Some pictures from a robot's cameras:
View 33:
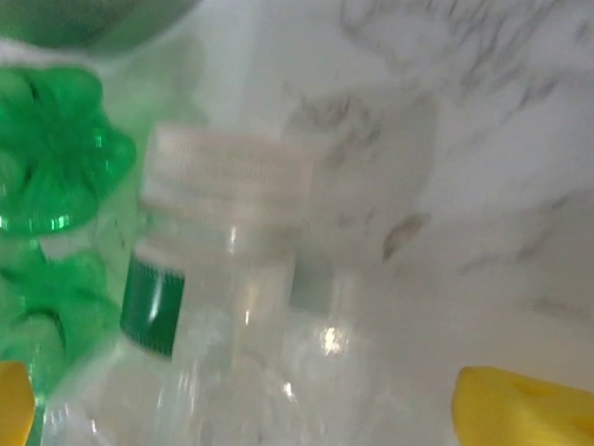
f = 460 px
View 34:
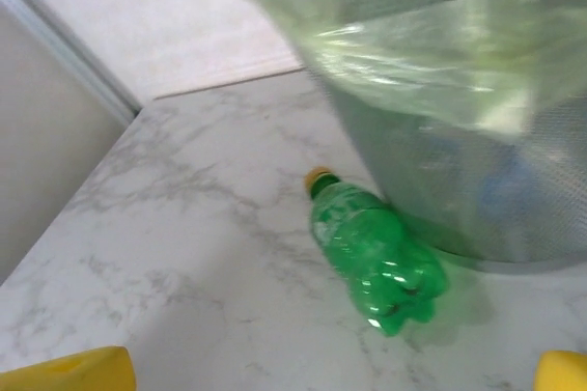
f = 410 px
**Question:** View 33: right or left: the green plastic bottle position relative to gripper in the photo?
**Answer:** left

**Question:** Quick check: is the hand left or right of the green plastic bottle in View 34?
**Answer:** left

